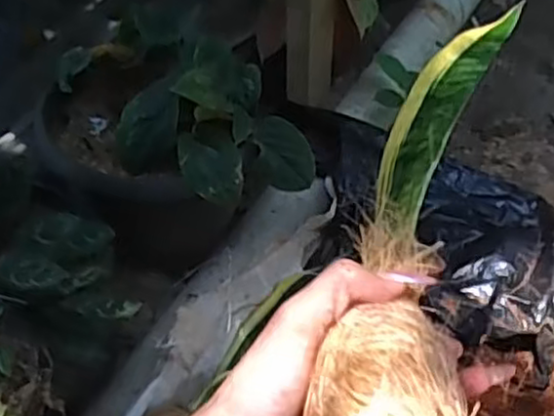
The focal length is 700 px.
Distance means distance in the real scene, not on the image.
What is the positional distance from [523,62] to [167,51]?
733mm

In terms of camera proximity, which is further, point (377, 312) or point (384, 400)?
point (377, 312)

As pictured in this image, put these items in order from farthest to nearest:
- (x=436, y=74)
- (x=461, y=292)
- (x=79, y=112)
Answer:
(x=461, y=292) → (x=79, y=112) → (x=436, y=74)

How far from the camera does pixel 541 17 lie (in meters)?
1.346

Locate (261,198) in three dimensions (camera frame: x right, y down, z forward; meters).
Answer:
(-0.019, -0.011, 0.897)

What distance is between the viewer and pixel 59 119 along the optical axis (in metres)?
0.770

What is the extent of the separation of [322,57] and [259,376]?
30.08 inches

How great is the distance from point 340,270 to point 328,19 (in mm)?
721

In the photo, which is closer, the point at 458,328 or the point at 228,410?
the point at 228,410

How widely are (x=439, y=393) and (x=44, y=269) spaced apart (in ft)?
1.166

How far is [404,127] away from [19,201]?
0.385 meters

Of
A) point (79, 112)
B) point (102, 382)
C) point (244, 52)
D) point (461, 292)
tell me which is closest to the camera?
point (102, 382)

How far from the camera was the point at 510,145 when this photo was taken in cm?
111.5

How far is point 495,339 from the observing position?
0.797 meters

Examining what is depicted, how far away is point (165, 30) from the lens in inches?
29.16

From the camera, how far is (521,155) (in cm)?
110.5

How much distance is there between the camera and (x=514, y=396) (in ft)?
2.533

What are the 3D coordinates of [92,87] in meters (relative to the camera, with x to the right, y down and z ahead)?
(-0.203, -0.131, 0.785)

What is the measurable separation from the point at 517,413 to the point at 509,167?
442 mm

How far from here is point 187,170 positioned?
2.253 ft

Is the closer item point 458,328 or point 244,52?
point 458,328

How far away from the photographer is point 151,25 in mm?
741

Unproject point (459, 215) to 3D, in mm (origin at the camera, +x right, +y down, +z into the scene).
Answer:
(249, 11, 960)
